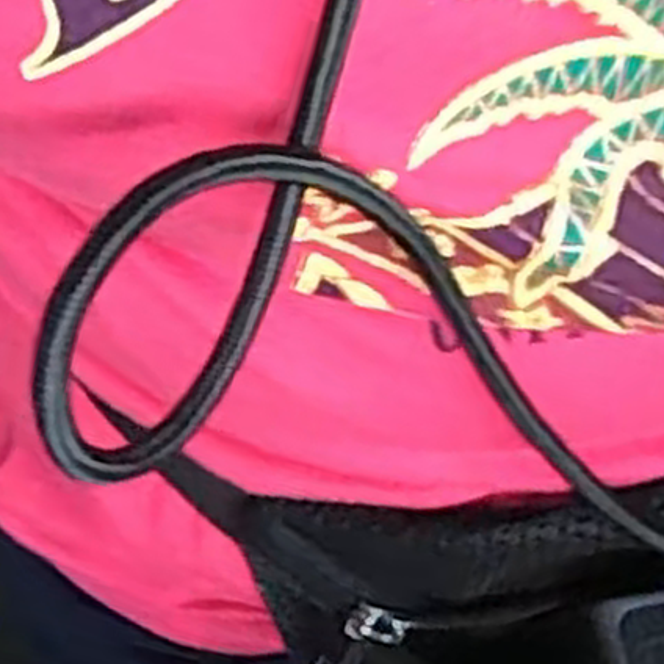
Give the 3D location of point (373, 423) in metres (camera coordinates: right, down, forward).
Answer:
(0.008, 0.019, 0.265)

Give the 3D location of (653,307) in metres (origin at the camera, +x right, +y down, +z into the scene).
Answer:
(0.054, -0.004, 0.220)

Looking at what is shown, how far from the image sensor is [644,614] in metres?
0.282

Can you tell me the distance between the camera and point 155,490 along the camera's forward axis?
1.114 ft

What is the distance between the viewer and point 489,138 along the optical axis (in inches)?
7.86

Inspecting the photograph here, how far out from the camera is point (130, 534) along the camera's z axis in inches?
13.94

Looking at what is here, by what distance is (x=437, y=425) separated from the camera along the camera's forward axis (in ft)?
0.852

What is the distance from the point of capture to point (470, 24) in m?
0.185

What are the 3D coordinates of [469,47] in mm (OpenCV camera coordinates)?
(20, -43, 188)

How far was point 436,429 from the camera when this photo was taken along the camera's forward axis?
26.1 cm

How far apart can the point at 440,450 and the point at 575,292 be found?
6.2 centimetres

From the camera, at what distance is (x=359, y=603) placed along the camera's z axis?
12.36 inches

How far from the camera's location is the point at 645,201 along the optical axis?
0.215 meters

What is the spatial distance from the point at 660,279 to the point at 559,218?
0.022 metres
